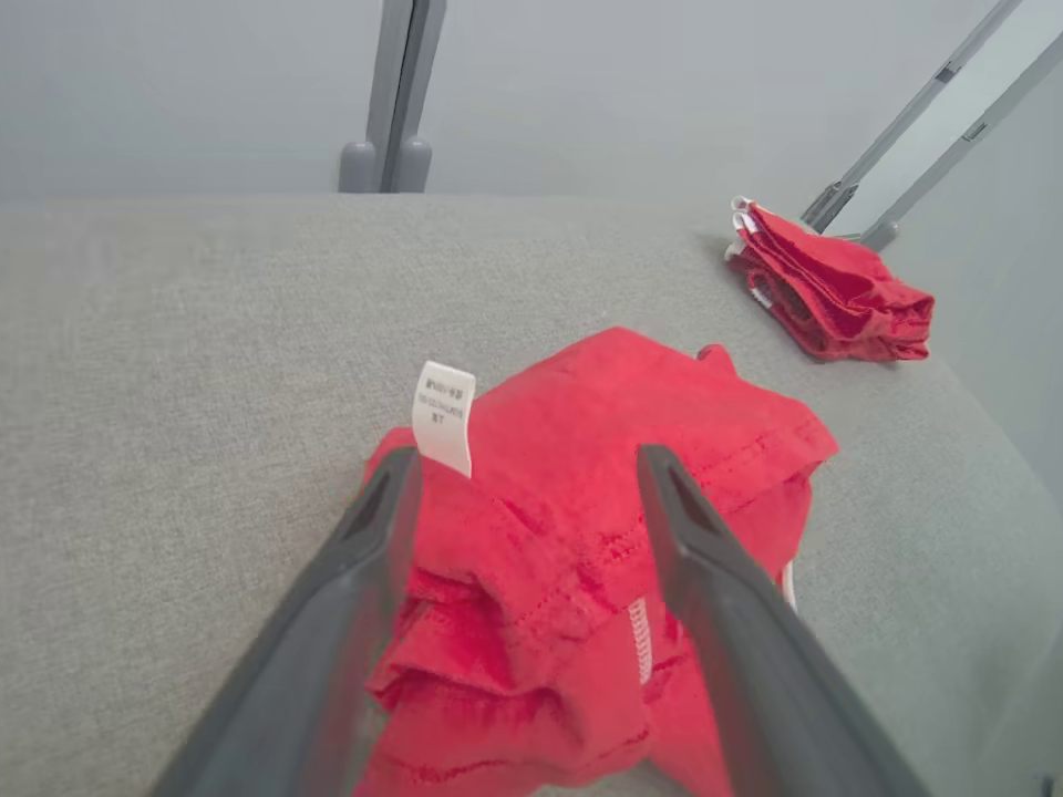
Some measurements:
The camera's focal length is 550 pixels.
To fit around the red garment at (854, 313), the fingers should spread 17.1 centimeters.
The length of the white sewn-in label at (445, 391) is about 2.9 centimeters.
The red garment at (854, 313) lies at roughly 39.5 centimeters from the camera.
